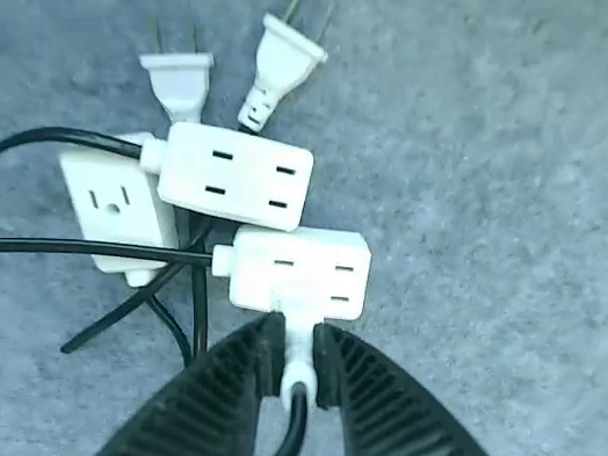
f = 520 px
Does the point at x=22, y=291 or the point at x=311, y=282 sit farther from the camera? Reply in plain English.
Probably the point at x=22, y=291.
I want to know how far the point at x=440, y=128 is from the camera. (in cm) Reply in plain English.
I'd estimate 19.6 cm.
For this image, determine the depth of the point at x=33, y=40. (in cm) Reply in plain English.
The point at x=33, y=40 sits about 20.7 cm away.
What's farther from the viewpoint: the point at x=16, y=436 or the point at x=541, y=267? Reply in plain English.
The point at x=16, y=436 lies farther out.
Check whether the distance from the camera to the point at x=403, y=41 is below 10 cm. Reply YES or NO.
NO.
